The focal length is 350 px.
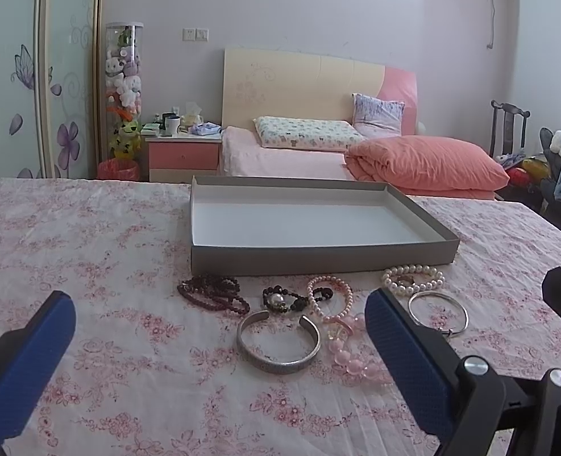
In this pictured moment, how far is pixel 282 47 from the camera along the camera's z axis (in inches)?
85.40

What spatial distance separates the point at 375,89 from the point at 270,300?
7.899 ft

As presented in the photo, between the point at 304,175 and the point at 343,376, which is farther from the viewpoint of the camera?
the point at 304,175

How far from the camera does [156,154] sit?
78.19 inches

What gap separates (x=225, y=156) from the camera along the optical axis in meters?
1.86

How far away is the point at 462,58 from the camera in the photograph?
2447mm

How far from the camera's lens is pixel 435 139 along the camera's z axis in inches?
60.33

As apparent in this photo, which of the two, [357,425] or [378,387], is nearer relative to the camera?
[357,425]

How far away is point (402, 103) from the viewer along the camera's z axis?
238.6cm

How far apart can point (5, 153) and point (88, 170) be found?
1.01 m

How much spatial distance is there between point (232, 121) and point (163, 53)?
2.188 feet

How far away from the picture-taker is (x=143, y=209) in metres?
0.45

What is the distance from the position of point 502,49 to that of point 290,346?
138.33 inches

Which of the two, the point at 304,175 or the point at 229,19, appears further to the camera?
the point at 229,19

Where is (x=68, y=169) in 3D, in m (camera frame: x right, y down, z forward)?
(-1.173, -0.313, 1.671)

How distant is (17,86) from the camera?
1036mm

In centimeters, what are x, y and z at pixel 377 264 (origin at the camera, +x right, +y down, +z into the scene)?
(10.8, 4.1, 37.7)

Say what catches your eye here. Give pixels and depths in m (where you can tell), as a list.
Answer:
- thin silver bangle [438,314]
- bed [337,156]: 1.950 m
- shallow grey tray [320,257]: 0.354 m
- pink floral cloth [133,395]: 0.200 m
- wide silver cuff [279,342]: 0.272 m
- pink nightstand [184,156]: 2.021 m
